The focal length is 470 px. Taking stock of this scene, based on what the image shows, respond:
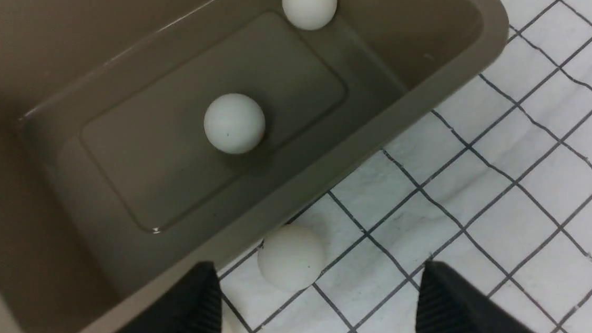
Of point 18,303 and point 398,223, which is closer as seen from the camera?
point 18,303

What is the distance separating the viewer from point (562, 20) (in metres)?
0.361

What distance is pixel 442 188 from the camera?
312 millimetres

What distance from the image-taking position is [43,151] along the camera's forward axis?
1.077 feet

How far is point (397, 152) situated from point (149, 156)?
0.169 metres

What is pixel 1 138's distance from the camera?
0.323 meters

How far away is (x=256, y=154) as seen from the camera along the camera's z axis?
324 millimetres

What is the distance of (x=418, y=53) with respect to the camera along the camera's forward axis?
1.003ft

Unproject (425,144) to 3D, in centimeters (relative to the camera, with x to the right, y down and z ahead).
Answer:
(8.9, -1.5, 32.5)

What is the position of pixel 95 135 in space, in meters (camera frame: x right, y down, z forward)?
(-0.137, -0.021, 0.332)

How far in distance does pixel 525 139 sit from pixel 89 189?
0.295m

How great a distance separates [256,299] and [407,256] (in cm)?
9.8

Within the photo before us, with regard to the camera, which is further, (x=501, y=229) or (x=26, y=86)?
(x=26, y=86)

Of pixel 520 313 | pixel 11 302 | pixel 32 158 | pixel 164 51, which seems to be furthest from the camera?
pixel 164 51

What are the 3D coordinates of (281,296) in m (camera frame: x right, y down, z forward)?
(-0.009, 0.081, 0.292)

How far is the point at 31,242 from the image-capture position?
264mm

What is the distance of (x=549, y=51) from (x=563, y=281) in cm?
17.0

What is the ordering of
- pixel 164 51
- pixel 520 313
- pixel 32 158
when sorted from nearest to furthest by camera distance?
pixel 520 313
pixel 32 158
pixel 164 51

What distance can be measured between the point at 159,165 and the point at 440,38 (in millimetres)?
197

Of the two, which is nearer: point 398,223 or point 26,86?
point 398,223

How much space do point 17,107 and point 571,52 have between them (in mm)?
401

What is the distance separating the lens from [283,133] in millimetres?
329

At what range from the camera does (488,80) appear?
13.51 inches
